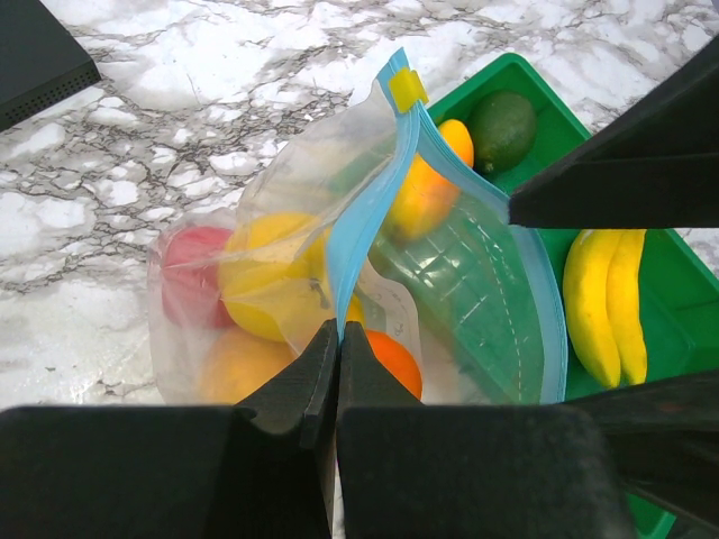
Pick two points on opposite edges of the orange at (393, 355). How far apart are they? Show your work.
True span: about 4.6 cm
Edges: (368, 330), (421, 383)
Span in pixels = sqrt((421 - 368)^2 + (383 - 330)^2) = 75 px
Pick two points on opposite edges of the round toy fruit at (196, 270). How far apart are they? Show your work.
True span: about 7.7 cm
Edges: (196, 227), (196, 326)
Span in pixels = 326 - 227 = 99 px
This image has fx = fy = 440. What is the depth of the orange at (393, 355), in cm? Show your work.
Distance = focal length * true span / span in pixels = 440 * 4.6 / 75 = 27.0 cm
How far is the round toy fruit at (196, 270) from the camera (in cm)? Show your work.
Distance = focal length * true span / span in pixels = 440 * 7.7 / 99 = 34.2 cm
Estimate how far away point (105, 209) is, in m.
0.340
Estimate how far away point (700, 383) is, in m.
0.081
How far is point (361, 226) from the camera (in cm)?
13.0
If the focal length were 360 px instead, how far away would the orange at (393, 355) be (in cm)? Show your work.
Distance = focal length * true span / span in pixels = 360 * 4.6 / 75 = 22.1 cm
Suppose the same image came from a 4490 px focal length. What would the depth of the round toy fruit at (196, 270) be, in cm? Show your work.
Distance = focal length * true span / span in pixels = 4490 * 7.7 / 99 = 349.2 cm
